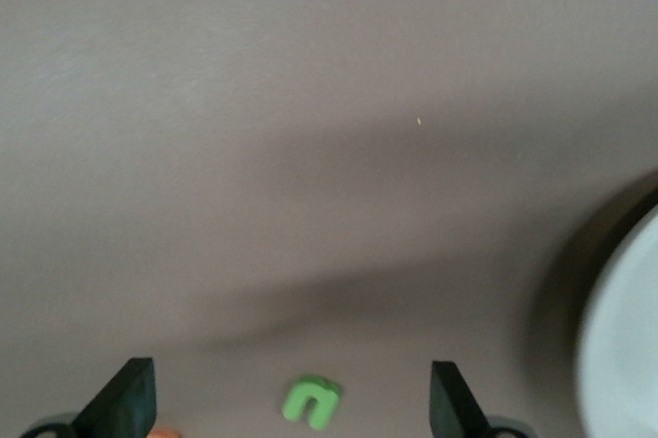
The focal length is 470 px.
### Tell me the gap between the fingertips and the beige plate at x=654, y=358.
Estimated at 0.192 metres.

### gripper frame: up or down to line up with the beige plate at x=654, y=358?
Move the gripper down.

